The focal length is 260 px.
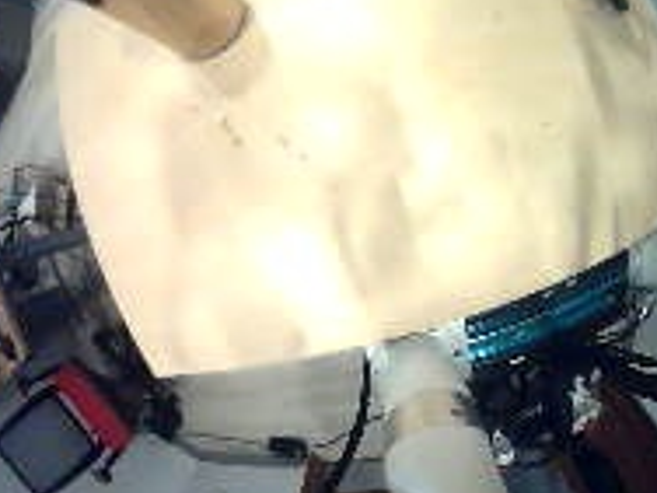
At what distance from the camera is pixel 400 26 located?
22.4cm

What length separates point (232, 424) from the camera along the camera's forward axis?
4.275ft

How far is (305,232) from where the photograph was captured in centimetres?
28.4

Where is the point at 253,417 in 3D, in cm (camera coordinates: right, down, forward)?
(-40.5, 97.5, 126.7)

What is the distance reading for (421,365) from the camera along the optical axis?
0.266 m

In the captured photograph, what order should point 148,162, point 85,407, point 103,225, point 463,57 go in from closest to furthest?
point 463,57 < point 148,162 < point 103,225 < point 85,407

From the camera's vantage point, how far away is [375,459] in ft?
4.101

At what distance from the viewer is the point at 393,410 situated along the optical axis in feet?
0.759

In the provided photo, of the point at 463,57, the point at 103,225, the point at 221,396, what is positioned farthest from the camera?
the point at 221,396

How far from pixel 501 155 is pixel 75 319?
203.5 centimetres

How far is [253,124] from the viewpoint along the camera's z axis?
26.3 centimetres

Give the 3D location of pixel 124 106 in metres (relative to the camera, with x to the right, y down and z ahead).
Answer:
(-0.280, -0.201, 0.271)

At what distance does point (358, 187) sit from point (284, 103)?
120 mm

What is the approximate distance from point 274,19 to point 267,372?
131.1cm

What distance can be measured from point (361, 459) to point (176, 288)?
1564mm

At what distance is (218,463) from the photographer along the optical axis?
53.37 inches

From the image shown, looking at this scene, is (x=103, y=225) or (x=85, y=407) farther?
(x=85, y=407)

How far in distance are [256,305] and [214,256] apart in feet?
0.265

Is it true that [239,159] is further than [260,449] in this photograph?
No

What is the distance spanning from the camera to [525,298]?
32.7 cm

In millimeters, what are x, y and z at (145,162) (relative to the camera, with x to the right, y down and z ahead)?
(-239, -114, 285)

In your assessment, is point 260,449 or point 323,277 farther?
point 260,449

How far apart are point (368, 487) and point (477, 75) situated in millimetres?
1727
